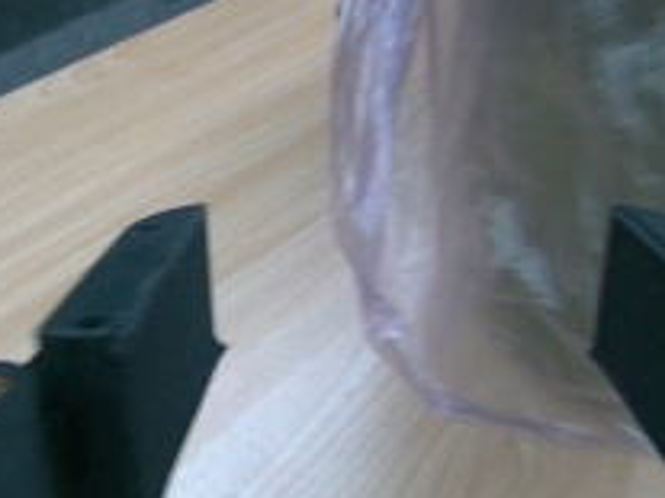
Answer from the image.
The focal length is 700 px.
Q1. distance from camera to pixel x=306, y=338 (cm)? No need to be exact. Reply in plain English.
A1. Close to 27 centimetres.

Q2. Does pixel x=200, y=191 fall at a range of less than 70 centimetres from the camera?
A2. yes

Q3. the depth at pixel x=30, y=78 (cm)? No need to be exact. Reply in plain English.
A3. 155 centimetres, roughly.

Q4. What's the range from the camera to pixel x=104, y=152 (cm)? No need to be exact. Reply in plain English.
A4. 35 centimetres.

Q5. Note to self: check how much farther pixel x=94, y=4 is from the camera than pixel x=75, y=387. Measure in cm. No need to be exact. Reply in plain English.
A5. By about 169 centimetres.

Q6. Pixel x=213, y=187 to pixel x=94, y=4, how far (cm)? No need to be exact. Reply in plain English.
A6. ~164 centimetres

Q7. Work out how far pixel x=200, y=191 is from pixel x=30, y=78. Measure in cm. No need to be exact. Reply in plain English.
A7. Around 141 centimetres.

